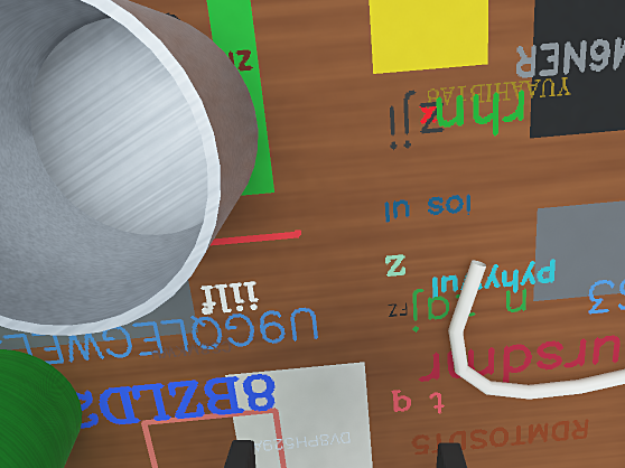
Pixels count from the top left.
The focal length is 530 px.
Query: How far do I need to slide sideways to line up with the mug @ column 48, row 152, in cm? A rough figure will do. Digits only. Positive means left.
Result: 11
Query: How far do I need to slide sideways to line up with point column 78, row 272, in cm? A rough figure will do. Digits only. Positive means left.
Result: 9
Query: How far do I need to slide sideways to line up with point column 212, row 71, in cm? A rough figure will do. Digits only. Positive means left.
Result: 4
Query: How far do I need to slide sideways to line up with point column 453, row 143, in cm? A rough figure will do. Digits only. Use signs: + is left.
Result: -4
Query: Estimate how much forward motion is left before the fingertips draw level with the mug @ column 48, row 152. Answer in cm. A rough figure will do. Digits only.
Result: 8
